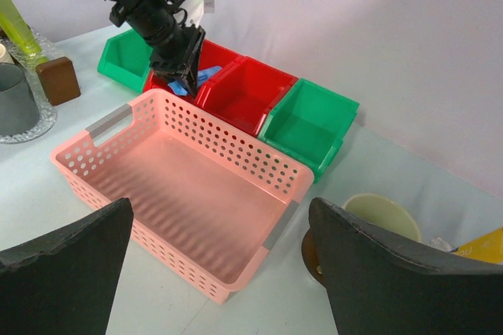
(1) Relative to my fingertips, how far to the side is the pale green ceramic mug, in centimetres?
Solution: Right 18.6 cm
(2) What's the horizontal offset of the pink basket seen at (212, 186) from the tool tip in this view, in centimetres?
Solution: Left 1.2 cm
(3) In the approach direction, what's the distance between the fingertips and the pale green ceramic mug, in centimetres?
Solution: About 10.8 cm
